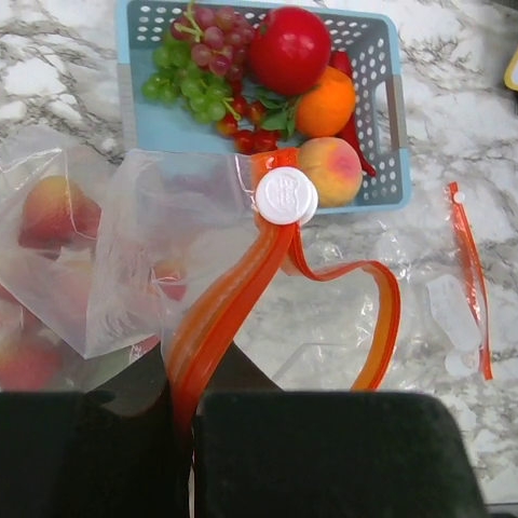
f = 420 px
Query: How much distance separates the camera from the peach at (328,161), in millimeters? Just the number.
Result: 442
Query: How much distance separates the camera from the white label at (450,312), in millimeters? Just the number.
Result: 565
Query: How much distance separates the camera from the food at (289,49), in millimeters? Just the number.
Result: 391
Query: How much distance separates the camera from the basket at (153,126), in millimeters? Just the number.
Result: 461
